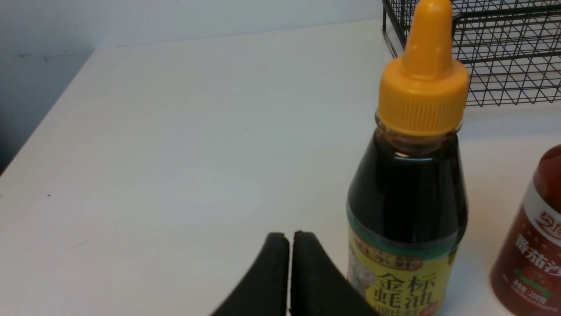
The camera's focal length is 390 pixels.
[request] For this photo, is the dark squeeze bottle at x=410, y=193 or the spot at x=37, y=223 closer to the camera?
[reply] dark squeeze bottle at x=410, y=193
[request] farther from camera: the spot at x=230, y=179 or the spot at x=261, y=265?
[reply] spot at x=230, y=179
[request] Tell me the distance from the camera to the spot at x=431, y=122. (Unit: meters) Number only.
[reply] 0.137
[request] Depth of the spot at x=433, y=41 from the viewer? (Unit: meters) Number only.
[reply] 0.128
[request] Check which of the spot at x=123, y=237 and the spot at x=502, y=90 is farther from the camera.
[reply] spot at x=502, y=90
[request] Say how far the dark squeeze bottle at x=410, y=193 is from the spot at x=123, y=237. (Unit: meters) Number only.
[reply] 0.228
